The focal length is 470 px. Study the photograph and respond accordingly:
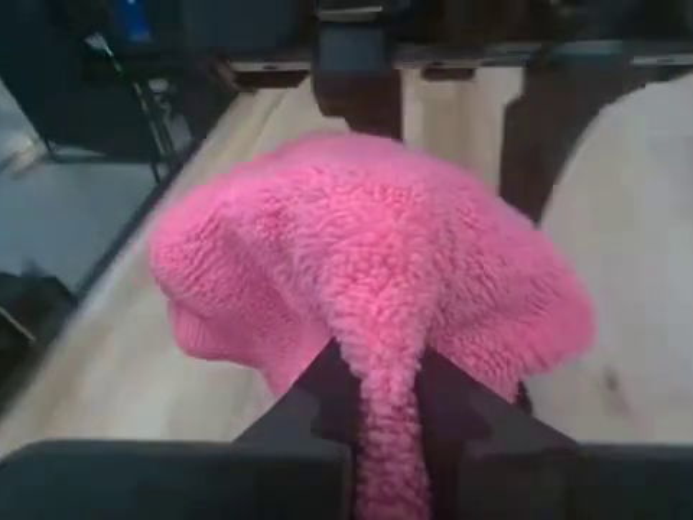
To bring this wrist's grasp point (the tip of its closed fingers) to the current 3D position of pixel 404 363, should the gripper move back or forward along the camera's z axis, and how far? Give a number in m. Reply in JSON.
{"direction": "back", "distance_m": 0.028}

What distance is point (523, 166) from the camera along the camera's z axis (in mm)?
175

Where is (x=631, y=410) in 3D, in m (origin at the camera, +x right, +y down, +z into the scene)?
(0.122, 0.065, 0.205)

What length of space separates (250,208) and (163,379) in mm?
177

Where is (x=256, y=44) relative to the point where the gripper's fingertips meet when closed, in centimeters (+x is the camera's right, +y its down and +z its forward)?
(-3.5, -8.9, 4.2)

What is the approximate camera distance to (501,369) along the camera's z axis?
109mm

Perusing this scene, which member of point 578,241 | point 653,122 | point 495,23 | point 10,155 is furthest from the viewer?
point 10,155

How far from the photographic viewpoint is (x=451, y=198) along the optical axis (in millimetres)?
103

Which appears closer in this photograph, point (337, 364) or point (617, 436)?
point (337, 364)

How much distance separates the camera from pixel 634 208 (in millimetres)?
292

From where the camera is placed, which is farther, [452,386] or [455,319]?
[455,319]

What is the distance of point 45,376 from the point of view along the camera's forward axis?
0.252 m

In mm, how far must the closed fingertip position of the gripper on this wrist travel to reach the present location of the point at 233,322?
34

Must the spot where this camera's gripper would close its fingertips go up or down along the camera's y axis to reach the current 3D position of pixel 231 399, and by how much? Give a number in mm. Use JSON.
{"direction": "down", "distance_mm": 50}

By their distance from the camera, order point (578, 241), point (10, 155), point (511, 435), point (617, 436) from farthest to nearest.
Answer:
point (10, 155)
point (578, 241)
point (617, 436)
point (511, 435)

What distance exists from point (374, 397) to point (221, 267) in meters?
0.051

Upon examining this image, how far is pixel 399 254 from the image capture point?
9.2cm

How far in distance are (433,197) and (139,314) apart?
0.234 metres

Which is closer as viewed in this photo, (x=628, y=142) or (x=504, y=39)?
(x=504, y=39)

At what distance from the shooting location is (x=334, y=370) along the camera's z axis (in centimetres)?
8.0

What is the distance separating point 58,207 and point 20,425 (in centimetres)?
180.4

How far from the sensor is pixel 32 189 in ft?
6.130

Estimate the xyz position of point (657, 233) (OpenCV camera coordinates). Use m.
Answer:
(0.178, -0.015, 0.275)

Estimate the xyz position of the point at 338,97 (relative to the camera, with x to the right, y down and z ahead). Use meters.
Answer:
(-0.003, -0.057, 0.166)

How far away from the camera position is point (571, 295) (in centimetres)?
11.2

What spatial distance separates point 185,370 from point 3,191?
2.164 m

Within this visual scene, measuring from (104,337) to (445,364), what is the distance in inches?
9.69
